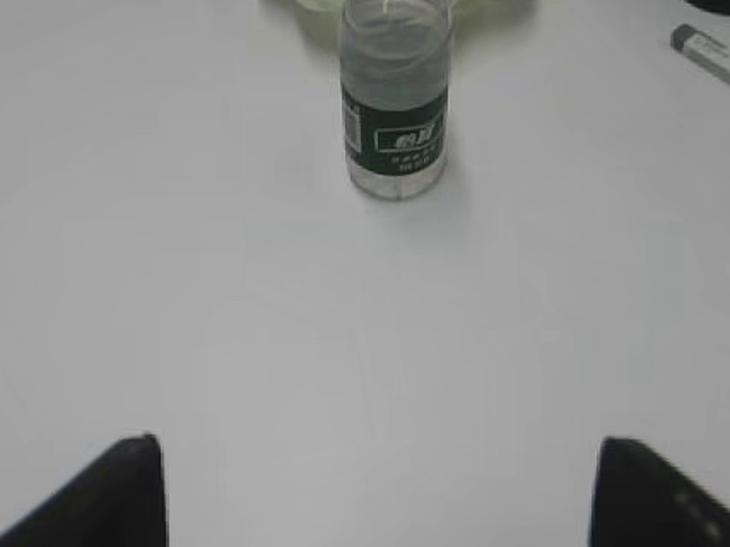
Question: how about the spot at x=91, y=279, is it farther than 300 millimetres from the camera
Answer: Yes.

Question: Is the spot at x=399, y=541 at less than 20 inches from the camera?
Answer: Yes.

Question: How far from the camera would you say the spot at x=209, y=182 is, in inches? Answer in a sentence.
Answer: From the lens, the spot at x=209, y=182 is about 19.9 inches away.

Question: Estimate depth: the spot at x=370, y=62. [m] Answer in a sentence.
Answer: The spot at x=370, y=62 lies at roughly 0.408 metres from the camera.

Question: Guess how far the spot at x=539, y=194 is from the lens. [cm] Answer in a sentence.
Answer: From where the picture was taken, the spot at x=539, y=194 is about 49.0 centimetres away.

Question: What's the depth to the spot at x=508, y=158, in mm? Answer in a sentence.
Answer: Relative to the camera, the spot at x=508, y=158 sits at a depth of 506 millimetres.

